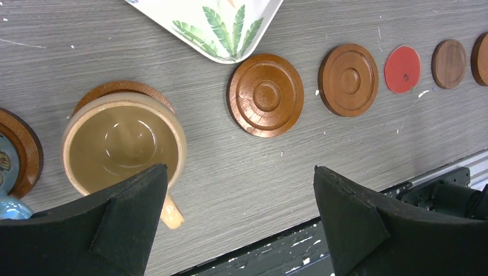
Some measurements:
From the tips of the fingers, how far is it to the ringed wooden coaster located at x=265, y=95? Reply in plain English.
Straight-line range from the fingertips to the ringed wooden coaster located at x=265, y=95: 19.7 centimeters.
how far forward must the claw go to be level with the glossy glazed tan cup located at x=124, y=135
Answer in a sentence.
Ignoring sideways offset, the glossy glazed tan cup located at x=124, y=135 is ahead of the fingertips along the gripper's axis by 9.0 centimeters.
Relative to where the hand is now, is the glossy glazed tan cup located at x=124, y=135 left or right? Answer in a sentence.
Relative to my fingers, the glossy glazed tan cup located at x=124, y=135 is on my left.
